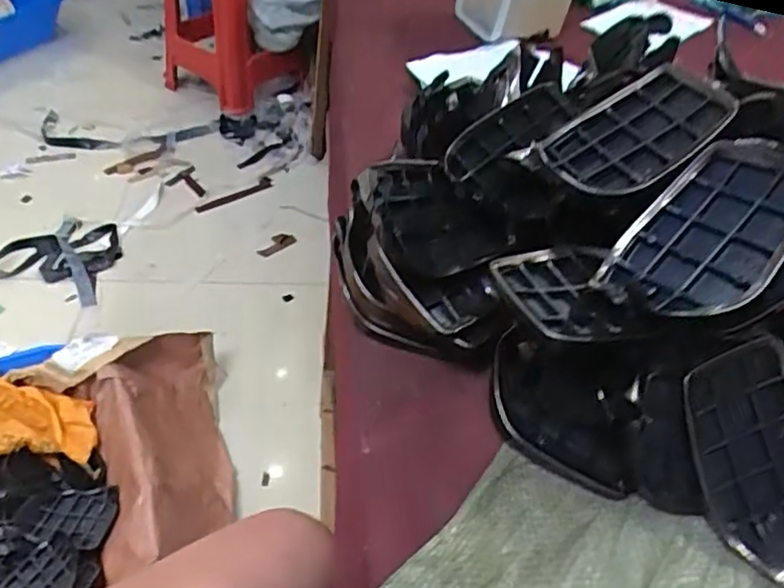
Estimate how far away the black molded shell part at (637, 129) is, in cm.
41.8
